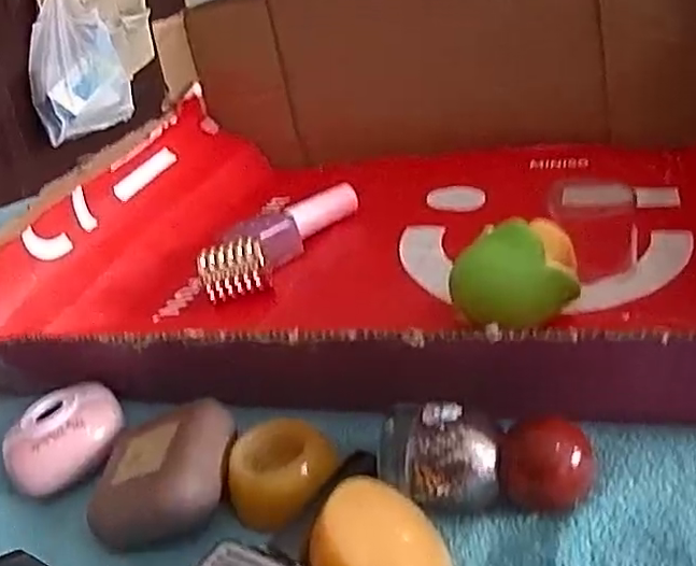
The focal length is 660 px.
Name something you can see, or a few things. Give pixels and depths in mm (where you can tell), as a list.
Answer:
- glittery ball (443, 455): 166 mm
- clear cup (594, 229)
- red ball (548, 463): 157 mm

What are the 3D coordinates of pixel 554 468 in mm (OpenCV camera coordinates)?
(52, 47, 156)

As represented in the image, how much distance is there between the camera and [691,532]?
0.475 feet

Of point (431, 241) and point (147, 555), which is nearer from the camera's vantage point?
point (147, 555)

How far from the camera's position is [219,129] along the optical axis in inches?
18.88

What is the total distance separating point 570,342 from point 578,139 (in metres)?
0.270

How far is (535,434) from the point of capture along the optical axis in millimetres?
163

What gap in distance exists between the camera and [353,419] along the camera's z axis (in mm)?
218

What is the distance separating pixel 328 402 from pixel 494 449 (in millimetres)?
70

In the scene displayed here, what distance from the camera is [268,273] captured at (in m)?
0.309

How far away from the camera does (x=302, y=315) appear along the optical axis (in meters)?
0.279

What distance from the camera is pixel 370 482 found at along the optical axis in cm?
15.9

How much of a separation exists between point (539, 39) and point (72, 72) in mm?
939

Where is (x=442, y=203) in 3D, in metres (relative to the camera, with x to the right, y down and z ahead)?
(0.051, -0.044, 0.357)

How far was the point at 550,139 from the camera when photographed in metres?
0.402

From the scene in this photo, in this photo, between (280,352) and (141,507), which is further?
(280,352)

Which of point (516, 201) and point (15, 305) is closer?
point (15, 305)

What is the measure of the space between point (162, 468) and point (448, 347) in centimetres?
9.0
